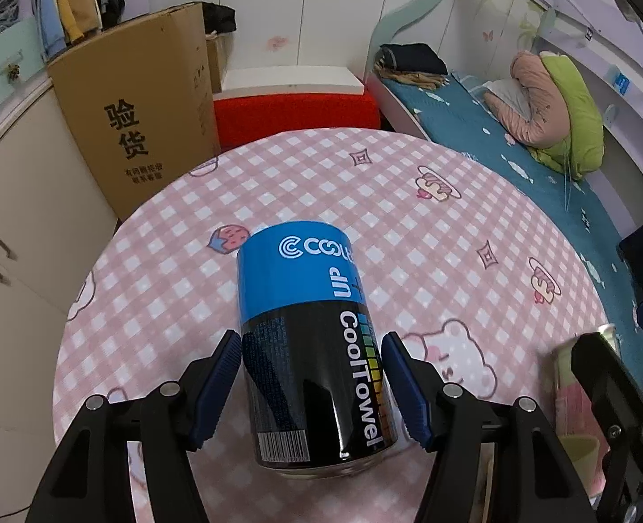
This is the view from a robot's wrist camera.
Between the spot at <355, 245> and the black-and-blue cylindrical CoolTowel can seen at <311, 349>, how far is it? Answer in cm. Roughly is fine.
12
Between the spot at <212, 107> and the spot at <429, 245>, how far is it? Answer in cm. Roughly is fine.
104
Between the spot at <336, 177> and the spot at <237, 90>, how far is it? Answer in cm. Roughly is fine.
104
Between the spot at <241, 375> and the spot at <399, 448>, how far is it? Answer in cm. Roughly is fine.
11
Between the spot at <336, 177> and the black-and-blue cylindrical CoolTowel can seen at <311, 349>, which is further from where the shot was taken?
spot at <336, 177>
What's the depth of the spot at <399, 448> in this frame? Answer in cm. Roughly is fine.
13
